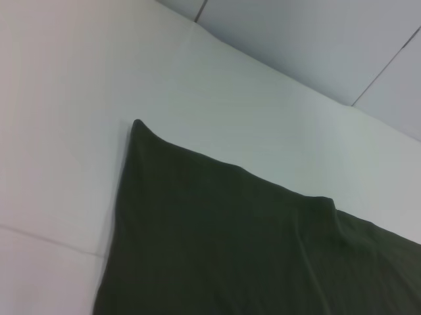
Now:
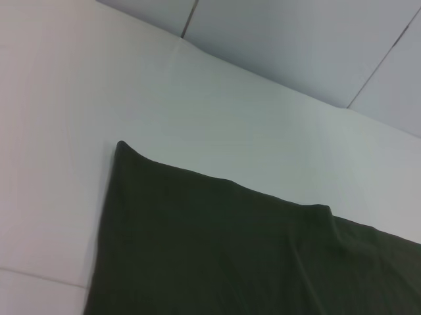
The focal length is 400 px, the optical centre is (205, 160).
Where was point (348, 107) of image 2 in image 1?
[353, 105]
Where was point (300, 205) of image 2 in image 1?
[305, 196]
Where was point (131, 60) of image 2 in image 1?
[147, 41]
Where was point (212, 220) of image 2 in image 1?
[222, 203]
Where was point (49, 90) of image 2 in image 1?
[67, 63]
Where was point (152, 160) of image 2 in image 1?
[166, 141]
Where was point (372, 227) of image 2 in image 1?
[371, 222]
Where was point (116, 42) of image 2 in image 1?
[132, 21]
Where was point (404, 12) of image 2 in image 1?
[417, 15]
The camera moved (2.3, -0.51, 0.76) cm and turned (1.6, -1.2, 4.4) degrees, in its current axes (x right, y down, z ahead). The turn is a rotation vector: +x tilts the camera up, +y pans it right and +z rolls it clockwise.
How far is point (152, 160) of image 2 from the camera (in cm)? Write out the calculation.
In image 1: (166, 141)
Lens distortion: small
Corrected for the turn = (166, 141) rotated by (-1.6, 1.2, -4.4) degrees = (174, 155)
Shift in x = 174 - 152 = 22 px
Pixels from centre = 174 - 205 = -31 px
Depth = (focal length × move right - pixels from centre × move ahead) / shift = (400 × 2.3 - (-31) × 0.76) / 22 = (920 - (-23.56)) / 22 = 943.56 / 22 = 42.9 cm
